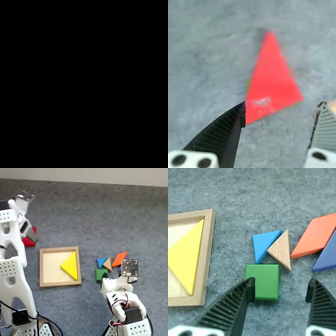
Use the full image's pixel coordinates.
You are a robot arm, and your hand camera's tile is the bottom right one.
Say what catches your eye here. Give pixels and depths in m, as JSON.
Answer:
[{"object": "plain wooden triangle", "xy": [281, 252], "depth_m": 0.159}, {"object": "green square", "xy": [262, 281], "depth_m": 0.153}, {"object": "orange parallelogram", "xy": [316, 239], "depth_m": 0.155}]

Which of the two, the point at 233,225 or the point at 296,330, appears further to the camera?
the point at 233,225

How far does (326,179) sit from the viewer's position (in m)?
0.191

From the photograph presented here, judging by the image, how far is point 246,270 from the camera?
163mm

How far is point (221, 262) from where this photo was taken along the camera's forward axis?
0.609ft

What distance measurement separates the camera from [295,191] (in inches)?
7.71

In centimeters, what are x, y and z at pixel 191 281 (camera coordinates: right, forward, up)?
(-6.5, 17.5, -3.2)

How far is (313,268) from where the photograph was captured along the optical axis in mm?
144

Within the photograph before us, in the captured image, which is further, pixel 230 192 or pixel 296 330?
pixel 230 192

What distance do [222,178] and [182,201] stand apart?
68 mm

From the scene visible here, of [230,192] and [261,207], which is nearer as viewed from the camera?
[261,207]

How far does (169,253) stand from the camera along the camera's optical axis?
197 mm

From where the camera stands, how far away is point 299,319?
139 mm

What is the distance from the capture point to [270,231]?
0.602 ft

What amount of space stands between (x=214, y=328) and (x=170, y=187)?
0.854ft

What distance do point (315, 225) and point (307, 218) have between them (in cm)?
1.8

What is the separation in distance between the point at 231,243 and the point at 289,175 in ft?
0.393

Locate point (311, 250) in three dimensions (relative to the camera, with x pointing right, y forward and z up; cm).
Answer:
(5.9, 15.2, 0.2)
